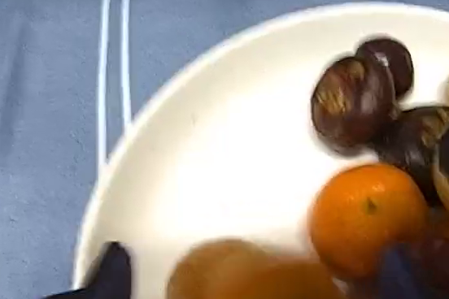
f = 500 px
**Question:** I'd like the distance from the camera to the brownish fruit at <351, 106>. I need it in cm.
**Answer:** 19.8 cm

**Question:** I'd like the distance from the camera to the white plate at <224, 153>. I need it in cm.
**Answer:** 21.4 cm

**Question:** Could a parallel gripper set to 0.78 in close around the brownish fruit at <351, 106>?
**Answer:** no

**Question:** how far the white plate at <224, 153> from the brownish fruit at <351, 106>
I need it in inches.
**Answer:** 2.3 in

